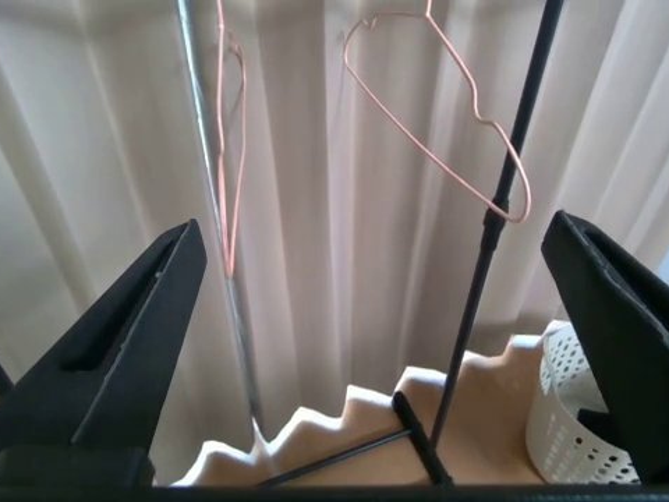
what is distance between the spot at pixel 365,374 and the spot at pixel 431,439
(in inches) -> Roughly 10.3 in in a straight line.
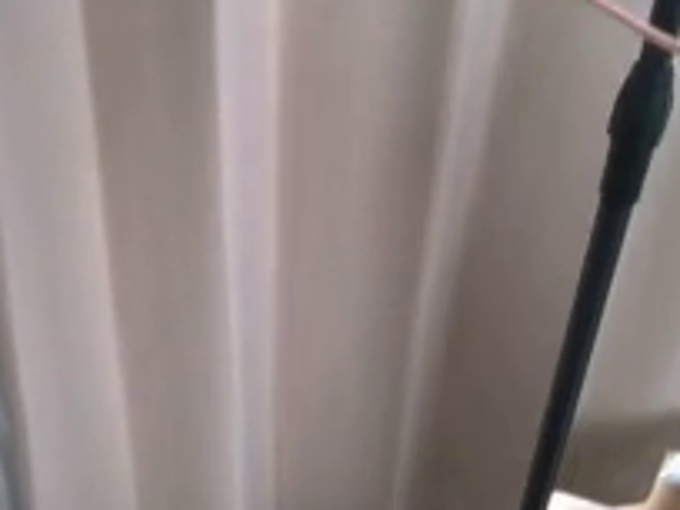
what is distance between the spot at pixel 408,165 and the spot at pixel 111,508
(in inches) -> Roughly 17.8 in in a straight line.
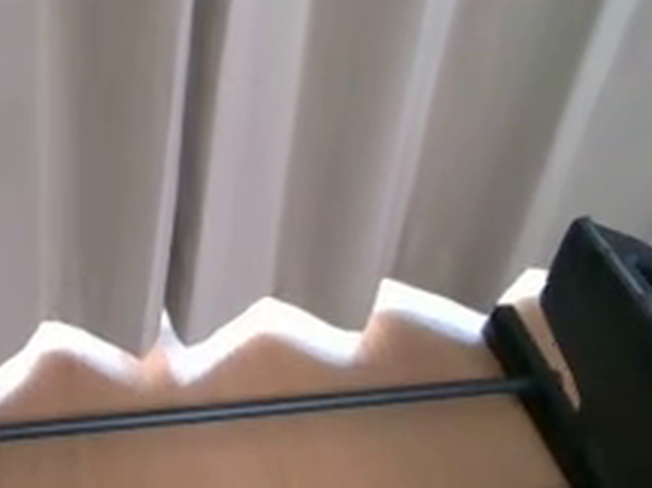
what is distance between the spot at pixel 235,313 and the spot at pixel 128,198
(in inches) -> Roughly 9.8 in in a straight line.
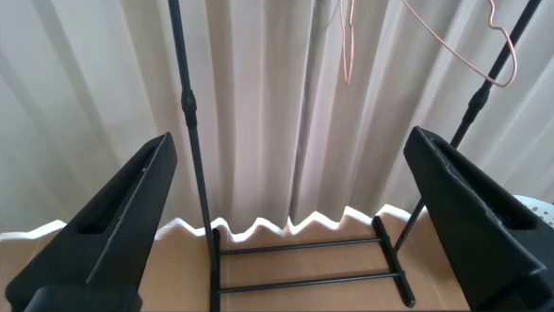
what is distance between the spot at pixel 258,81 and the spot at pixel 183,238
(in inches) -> Roughly 33.8 in in a straight line.
